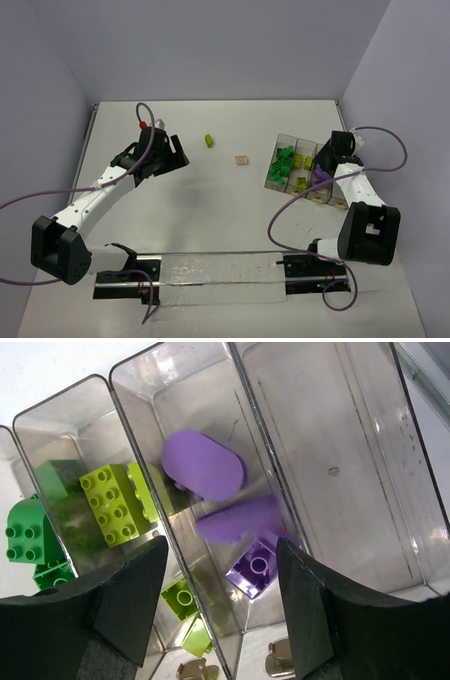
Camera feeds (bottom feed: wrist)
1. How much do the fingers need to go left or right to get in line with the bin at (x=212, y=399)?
left: 1.1 cm
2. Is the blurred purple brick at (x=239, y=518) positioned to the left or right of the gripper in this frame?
right
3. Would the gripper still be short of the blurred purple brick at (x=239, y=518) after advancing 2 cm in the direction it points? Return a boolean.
true
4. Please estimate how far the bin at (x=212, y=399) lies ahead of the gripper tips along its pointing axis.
12.7 cm
